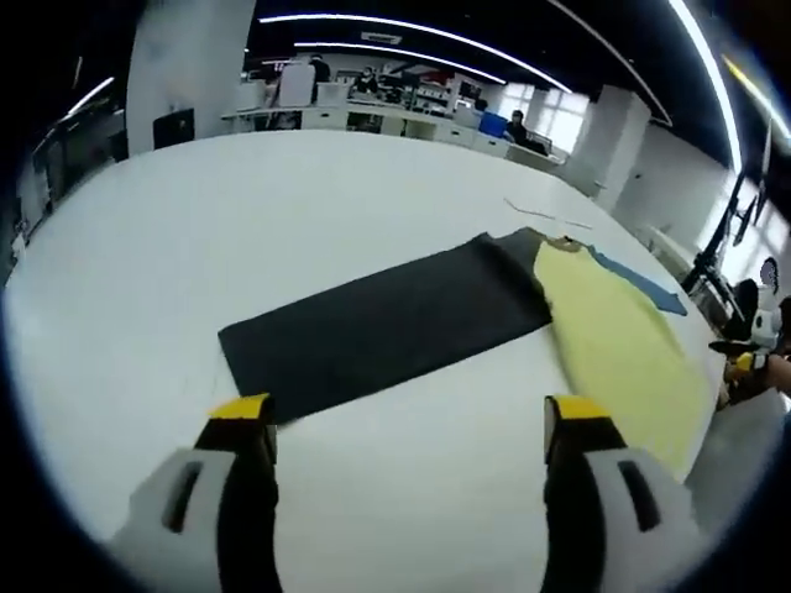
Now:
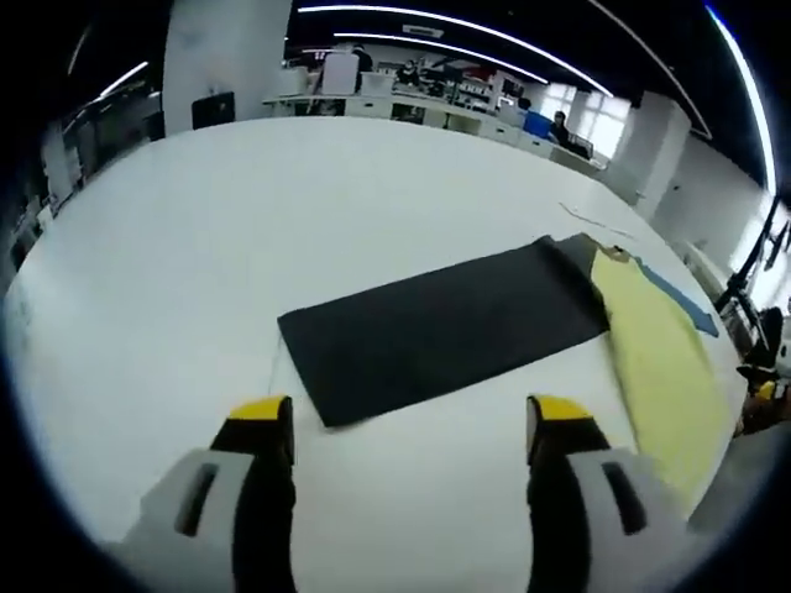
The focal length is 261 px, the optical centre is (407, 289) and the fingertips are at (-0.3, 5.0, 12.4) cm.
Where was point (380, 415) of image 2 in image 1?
[308, 415]
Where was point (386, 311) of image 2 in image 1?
[318, 319]
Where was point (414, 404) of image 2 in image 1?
[344, 403]
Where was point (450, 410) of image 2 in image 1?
[384, 408]
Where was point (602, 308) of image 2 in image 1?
[542, 299]
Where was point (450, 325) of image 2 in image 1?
[379, 328]
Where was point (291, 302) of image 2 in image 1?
[231, 317]
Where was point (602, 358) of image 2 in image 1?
[546, 349]
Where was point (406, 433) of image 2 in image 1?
[335, 430]
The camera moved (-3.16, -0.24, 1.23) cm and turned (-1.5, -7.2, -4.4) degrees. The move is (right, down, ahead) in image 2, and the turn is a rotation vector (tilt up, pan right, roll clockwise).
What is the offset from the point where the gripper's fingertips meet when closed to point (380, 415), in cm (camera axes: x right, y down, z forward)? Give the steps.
In image 1: (308, 415)
Lens distortion: too large to triangulate
Estimated depth ~ 13.8 cm
Right of the camera ~ -1.6 cm
Down from the camera ~ 7.3 cm
From the fingertips = (right, down, depth) - fingertips = (-1.6, 7.3, 13.8) - (-0.3, 5.0, 12.4) = (-1.3, 2.3, 1.4) cm
Is that point where the fingertips would close? no
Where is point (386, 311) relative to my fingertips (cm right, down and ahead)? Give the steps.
In image 1: (318, 319)
Lens distortion: too large to triangulate
Estimated depth ~ 19.3 cm
Right of the camera = (x - centre x) * depth / focal length = (386 - 407) * 19.3 / 261 = -1.6 cm
Down from the camera = (y - centre y) * depth / focal length = (311 - 289) * 19.3 / 261 = 1.6 cm
From the fingertips = (right, down, depth) - fingertips = (-1.6, 1.6, 19.3) - (-0.3, 5.0, 12.4) = (-1.3, -3.4, 6.9) cm
Is that point where the fingertips would close? no
